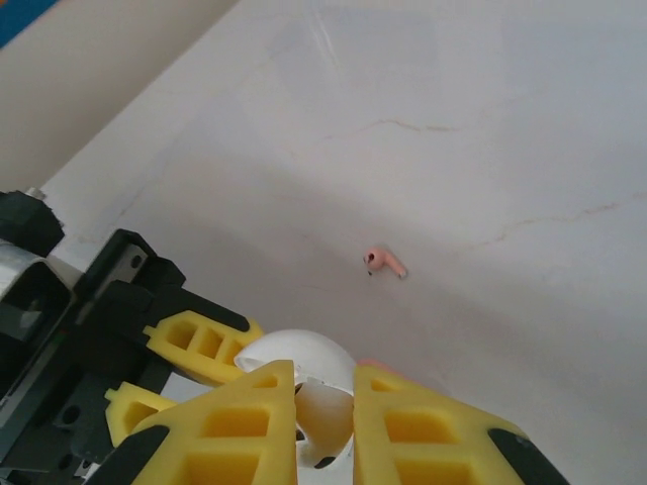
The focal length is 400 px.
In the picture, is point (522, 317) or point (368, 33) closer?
point (522, 317)

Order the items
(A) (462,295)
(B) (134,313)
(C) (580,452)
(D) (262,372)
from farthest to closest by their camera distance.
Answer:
(A) (462,295), (C) (580,452), (B) (134,313), (D) (262,372)

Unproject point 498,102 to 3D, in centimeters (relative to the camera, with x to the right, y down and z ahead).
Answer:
(14.4, -11.1, 31.7)

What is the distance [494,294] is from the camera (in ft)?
0.79

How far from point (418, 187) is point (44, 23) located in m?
0.56

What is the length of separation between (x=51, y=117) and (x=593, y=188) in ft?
2.21

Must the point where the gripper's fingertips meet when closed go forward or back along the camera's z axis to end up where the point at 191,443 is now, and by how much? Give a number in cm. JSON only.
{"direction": "back", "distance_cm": 3.5}

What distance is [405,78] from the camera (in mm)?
375

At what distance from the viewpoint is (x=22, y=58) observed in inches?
20.86

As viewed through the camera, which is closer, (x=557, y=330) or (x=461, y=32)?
(x=557, y=330)

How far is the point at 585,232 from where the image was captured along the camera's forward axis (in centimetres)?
23.8

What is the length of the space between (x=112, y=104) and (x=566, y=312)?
67.5 centimetres

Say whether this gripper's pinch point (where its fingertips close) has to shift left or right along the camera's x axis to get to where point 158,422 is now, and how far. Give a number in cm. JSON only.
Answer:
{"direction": "left", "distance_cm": 2.8}

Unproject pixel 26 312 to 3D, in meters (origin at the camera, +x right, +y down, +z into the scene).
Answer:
(-0.098, 0.024, 0.131)

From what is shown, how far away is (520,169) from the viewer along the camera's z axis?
0.911 ft

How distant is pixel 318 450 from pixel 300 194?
0.27 meters

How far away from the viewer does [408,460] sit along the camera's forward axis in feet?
0.18

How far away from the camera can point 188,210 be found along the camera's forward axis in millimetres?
394

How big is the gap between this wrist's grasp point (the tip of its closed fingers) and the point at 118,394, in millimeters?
88

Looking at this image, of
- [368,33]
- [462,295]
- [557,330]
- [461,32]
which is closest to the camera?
[557,330]

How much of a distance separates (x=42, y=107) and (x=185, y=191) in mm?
332

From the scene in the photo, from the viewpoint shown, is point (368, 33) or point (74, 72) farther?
point (74, 72)

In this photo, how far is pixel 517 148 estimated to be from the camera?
0.944 ft

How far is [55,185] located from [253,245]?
37.3cm

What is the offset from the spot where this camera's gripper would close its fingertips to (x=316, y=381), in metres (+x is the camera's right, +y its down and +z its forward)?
(-0.002, 0.001, 0.004)

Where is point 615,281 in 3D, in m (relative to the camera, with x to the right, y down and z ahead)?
(0.164, 0.023, 0.218)

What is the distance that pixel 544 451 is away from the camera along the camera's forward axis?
192 mm
